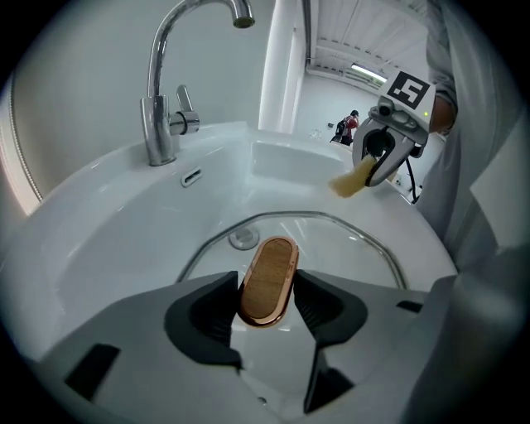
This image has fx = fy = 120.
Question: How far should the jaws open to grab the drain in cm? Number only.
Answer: 6.5

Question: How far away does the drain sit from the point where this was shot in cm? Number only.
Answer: 25.2

